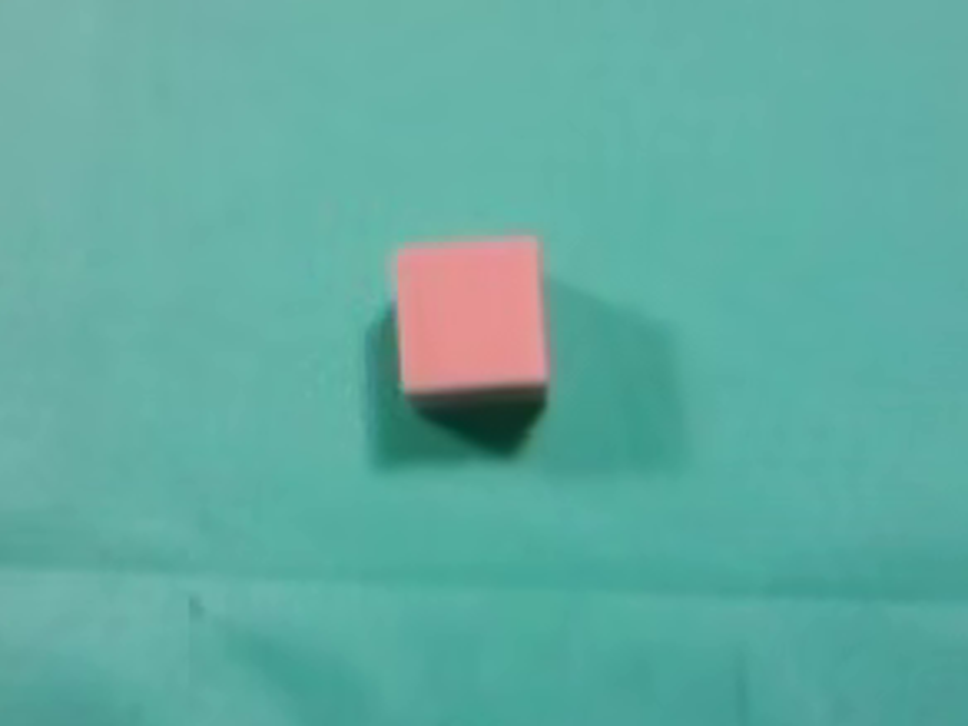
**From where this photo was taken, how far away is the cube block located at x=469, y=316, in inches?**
13.3

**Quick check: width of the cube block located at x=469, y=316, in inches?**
1.2

